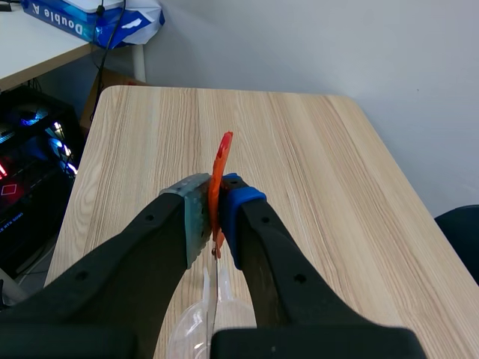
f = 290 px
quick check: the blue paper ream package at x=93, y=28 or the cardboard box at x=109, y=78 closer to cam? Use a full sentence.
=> Measured from the camera, the closer of the blue paper ream package at x=93, y=28 and the cardboard box at x=109, y=78 is the blue paper ream package.
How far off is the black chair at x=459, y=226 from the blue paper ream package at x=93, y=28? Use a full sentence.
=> The actual distance between the blue paper ream package at x=93, y=28 and the black chair at x=459, y=226 is close to 87.9 cm.
